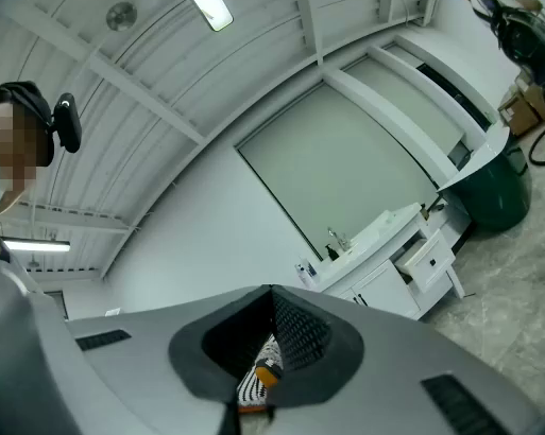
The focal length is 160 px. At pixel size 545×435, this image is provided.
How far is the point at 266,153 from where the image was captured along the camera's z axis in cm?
188.1

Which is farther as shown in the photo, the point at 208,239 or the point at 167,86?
the point at 208,239

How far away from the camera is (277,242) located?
5.129 feet

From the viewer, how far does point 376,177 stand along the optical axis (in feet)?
4.947

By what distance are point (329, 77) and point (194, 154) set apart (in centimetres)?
203.4

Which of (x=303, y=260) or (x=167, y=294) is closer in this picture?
(x=303, y=260)

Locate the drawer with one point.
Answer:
[427,260]

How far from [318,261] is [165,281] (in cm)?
211.1

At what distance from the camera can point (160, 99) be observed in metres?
1.156

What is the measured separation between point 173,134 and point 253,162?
105.1 cm

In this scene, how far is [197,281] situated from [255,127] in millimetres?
2104

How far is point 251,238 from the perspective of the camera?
165.0cm

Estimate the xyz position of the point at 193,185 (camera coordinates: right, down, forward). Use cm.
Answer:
(-103.8, -41.8, 195.7)

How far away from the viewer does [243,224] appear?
168.9 centimetres

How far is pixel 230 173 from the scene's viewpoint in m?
1.801

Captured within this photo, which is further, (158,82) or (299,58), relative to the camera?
(299,58)

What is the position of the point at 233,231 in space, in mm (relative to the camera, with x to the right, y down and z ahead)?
(-430, 159, 1722)

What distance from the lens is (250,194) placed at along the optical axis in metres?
1.699
